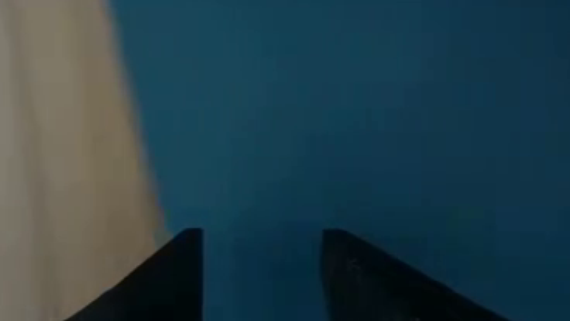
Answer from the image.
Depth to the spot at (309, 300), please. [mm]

About 113 millimetres

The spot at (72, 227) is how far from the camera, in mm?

About 117 millimetres

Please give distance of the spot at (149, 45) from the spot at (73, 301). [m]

About 0.065 metres

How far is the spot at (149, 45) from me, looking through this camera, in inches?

About 4.5 inches

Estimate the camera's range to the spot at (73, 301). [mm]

About 117 millimetres

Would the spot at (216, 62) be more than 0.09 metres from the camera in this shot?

Yes

